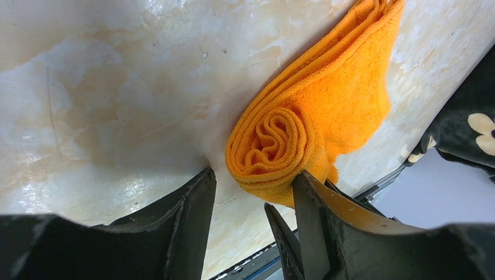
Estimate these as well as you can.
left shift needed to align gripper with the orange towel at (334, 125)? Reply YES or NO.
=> NO
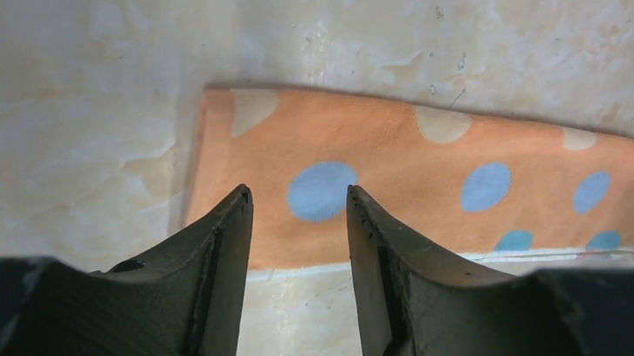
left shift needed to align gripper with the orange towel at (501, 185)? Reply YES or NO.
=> NO
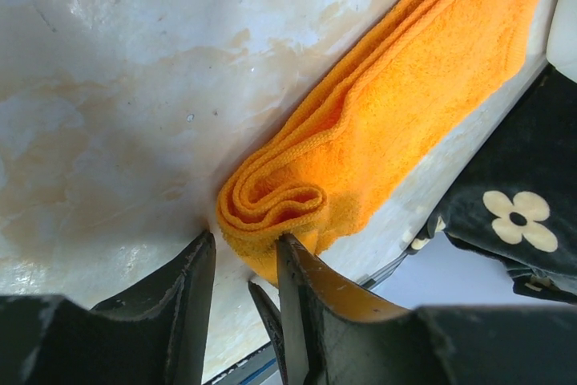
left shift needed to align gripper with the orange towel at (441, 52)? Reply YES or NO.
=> NO
